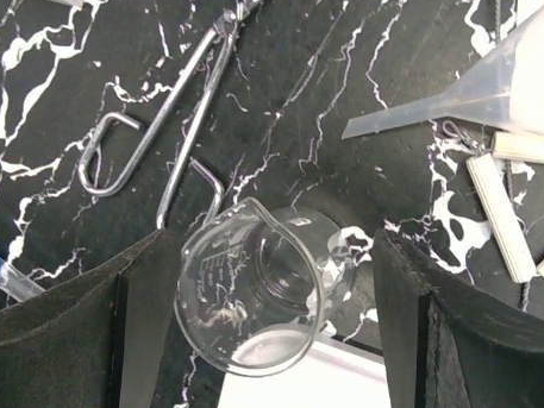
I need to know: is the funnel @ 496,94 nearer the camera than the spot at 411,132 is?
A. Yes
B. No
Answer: A.
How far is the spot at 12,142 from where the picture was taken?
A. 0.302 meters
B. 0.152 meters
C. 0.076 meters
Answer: A.
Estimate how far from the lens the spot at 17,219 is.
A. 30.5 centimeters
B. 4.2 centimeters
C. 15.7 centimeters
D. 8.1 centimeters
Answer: A.
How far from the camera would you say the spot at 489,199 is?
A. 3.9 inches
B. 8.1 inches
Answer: B.
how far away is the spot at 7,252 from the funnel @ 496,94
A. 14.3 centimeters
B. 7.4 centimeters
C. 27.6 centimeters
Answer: C.
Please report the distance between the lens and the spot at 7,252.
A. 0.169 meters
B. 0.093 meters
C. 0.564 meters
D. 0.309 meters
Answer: D.
